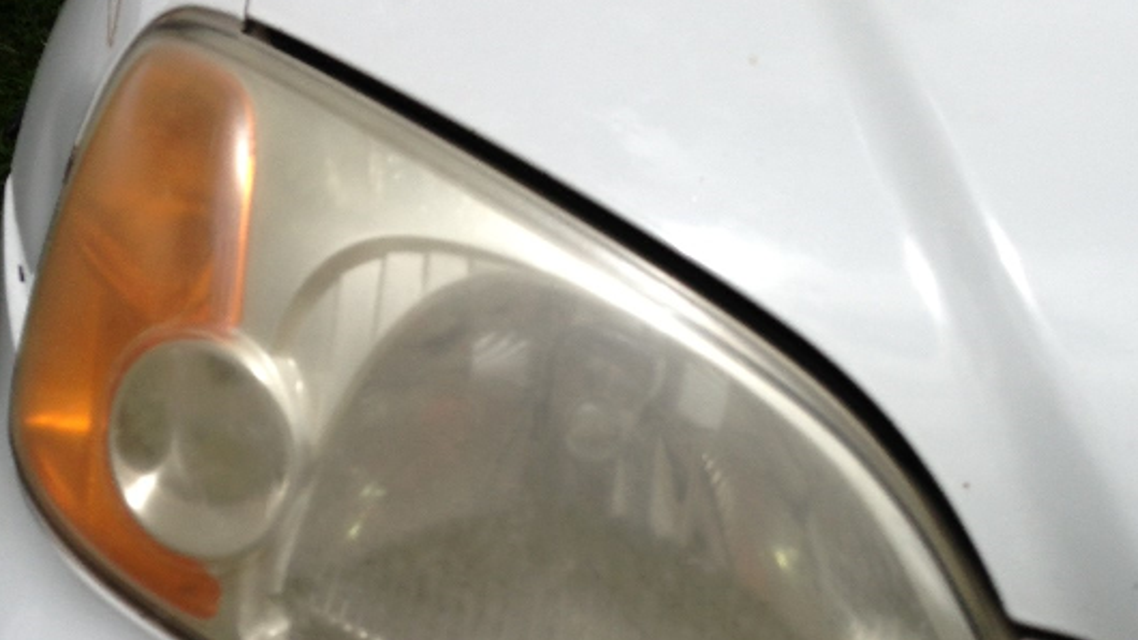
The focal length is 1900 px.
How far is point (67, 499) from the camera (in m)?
0.653
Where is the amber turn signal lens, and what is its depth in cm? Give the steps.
Location: (134, 291)
Endpoints: (86, 540), (181, 46)
Size in pixels = sqrt((181 - 86)^2 + (540 - 46)^2) = 503 px
Actual size: about 17.1 cm
Distance from the camera = focal length * actual size / size in pixels = 1900 * 17.1 / 503 = 64.6 cm
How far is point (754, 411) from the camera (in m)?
0.602
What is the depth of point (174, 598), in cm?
63.0
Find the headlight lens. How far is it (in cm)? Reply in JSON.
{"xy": [529, 505], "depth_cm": 61.3}
